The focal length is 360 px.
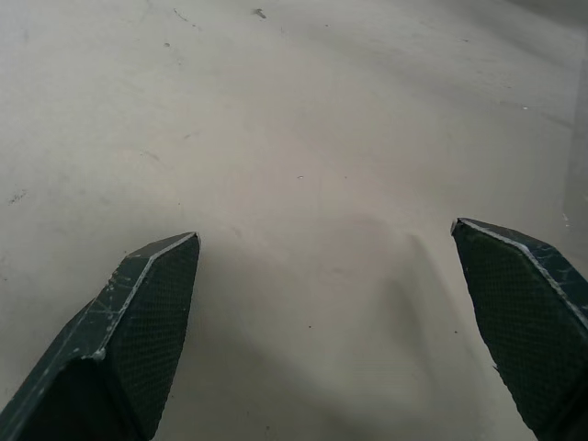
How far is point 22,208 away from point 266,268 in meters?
0.073

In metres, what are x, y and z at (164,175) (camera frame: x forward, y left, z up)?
(0.117, 0.042, 0.015)

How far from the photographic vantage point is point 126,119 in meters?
0.126

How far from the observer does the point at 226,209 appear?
114 mm

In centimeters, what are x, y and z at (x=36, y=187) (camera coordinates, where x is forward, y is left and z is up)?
(10.7, 7.7, 1.0)

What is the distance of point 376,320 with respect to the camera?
0.103m

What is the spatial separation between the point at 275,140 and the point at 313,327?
69mm

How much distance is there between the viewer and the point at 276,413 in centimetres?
8.7

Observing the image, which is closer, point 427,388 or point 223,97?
point 427,388

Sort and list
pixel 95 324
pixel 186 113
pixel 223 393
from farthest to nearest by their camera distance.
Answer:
pixel 186 113, pixel 223 393, pixel 95 324

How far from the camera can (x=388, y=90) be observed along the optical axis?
0.158 m

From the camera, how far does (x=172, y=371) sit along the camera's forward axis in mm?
77

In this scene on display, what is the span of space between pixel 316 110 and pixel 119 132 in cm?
7.3

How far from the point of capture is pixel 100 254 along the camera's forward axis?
10.1 cm

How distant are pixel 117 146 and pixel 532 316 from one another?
123mm

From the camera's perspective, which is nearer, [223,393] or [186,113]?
[223,393]

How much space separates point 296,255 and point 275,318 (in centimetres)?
2.0

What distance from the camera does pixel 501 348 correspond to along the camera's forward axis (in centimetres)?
7.8

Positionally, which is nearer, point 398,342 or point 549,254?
point 549,254

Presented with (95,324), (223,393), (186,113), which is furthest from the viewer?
(186,113)

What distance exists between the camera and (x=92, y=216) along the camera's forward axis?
0.106 metres

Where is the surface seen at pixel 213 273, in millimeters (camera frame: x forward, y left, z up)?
(103, 23, -15)

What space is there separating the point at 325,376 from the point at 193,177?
0.073 m
